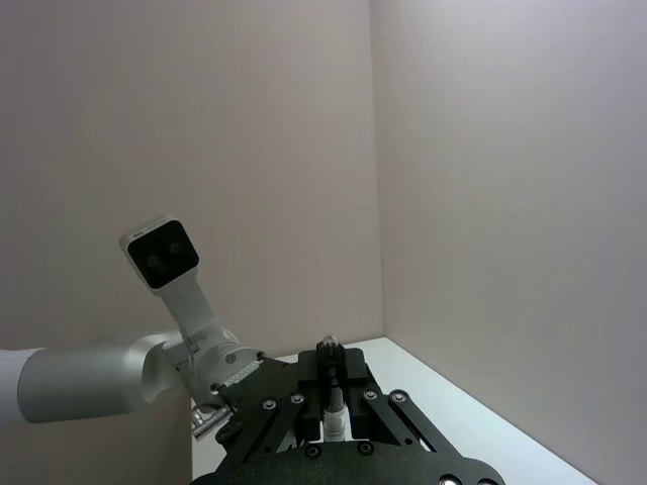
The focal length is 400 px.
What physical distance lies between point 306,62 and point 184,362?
0.665m

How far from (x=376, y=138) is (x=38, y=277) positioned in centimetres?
73.6

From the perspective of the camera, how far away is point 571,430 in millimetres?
530

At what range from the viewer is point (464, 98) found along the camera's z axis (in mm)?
628

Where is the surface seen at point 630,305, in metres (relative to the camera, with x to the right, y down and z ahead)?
(0.343, 0.070, 0.439)

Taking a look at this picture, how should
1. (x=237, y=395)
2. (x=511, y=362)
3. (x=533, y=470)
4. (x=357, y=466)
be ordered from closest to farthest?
1. (x=357, y=466)
2. (x=237, y=395)
3. (x=533, y=470)
4. (x=511, y=362)

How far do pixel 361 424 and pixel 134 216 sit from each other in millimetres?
738

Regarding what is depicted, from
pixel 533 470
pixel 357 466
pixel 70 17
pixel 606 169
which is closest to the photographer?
pixel 357 466

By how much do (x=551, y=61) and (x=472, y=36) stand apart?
150 millimetres

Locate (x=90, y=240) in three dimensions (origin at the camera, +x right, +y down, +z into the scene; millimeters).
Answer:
(-437, -4, 747)

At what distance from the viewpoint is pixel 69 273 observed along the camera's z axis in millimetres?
745

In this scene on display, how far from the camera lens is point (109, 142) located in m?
0.726

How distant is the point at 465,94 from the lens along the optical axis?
0.624 meters

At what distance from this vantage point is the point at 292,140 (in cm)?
83.9

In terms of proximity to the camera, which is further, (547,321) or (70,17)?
(70,17)

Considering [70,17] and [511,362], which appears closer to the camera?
[511,362]

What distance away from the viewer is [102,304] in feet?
2.546

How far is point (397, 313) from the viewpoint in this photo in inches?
36.95

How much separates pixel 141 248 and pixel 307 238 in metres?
0.633

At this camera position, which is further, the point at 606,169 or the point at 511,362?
the point at 511,362

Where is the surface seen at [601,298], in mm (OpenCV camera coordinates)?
(331, 66, 469)

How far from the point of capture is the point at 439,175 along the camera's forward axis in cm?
71.7

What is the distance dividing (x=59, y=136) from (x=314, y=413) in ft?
2.512
